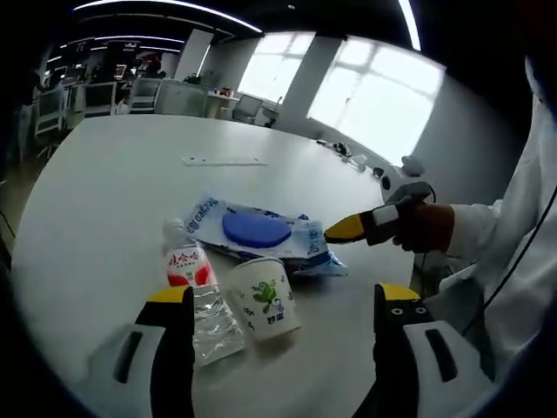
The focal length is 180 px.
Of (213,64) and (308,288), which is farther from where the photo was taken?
(213,64)

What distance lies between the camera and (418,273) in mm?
1848

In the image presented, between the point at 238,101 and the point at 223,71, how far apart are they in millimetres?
2641

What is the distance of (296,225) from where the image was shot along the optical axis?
0.310 metres

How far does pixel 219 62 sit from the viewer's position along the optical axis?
4132 mm

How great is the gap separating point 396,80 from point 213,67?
17.787 ft

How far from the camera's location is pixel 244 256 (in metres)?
0.229

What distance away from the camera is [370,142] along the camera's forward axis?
2.242 meters

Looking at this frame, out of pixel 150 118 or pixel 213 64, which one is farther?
pixel 213 64

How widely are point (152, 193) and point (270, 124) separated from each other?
303.0cm

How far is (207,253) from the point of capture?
0.786 feet

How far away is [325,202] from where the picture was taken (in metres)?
0.550

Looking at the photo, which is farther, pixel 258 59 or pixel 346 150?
pixel 258 59

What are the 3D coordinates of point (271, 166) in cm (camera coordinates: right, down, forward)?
(-4.2, -13.8, 61.8)

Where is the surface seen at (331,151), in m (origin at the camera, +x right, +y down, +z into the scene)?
(0.404, -0.473, 1.496)

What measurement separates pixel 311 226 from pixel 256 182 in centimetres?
23.5

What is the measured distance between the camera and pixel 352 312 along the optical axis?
245 millimetres

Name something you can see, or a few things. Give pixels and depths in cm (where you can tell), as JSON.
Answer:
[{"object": "upright white paper cup", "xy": [266, 299], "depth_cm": 16.1}, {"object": "flat wipes pack", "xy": [261, 236], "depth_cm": 26.1}, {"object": "blue plastic packet", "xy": [326, 261], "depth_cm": 23.5}, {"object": "clear water bottle", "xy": [198, 287]}]
